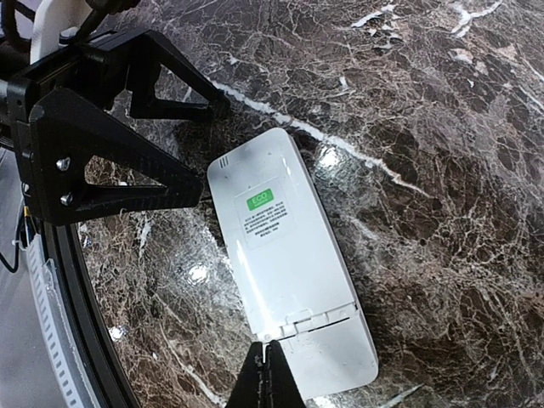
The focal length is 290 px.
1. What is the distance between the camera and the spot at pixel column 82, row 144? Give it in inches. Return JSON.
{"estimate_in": 3.8}
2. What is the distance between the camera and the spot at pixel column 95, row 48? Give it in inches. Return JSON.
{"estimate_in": 4.9}
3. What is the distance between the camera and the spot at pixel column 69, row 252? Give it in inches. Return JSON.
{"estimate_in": 9.8}
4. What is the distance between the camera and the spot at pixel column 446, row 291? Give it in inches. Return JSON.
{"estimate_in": 4.7}
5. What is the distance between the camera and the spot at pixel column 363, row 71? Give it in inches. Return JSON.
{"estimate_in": 6.5}
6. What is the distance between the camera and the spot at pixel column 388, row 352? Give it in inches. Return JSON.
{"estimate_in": 4.8}
